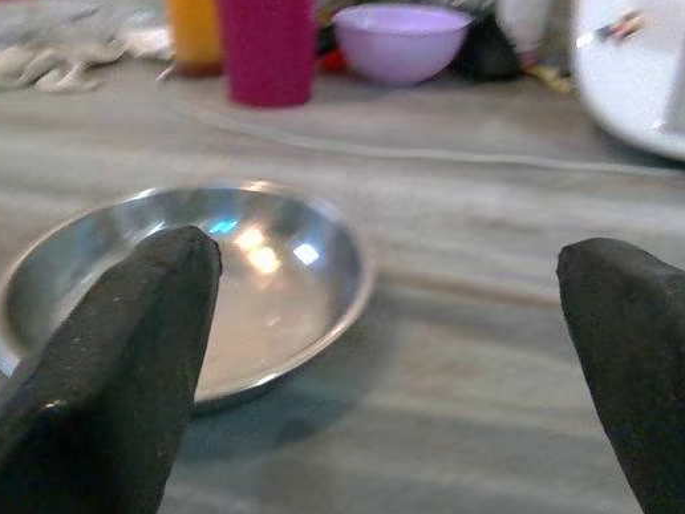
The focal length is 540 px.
[request] As seen in the photo, which lies farther from the camera: the surface at (481, 272) or the surface at (28, 255)?
[reply] surface at (481, 272)
[request] Determine whether the surface at (94, 89) is located at a distance greater than 30 cm from the camera. True or false?
[reply] true
[request] Is the surface at (23, 90) more in the foreground than the surface at (477, 304)? True or false?
[reply] false
